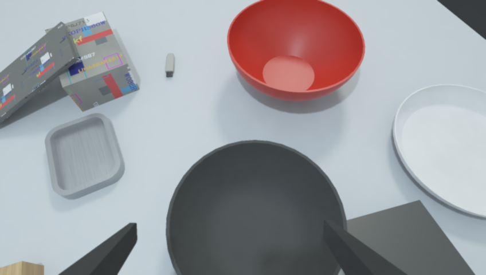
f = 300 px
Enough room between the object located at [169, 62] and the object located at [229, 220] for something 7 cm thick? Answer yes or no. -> Yes
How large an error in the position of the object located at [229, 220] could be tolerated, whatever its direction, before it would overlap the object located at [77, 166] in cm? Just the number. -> 8
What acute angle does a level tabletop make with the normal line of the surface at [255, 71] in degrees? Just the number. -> 50
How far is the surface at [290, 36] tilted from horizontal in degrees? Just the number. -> 44
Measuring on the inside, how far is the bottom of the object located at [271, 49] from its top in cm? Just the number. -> 6
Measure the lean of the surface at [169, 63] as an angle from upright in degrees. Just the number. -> 88
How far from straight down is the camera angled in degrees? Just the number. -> 30
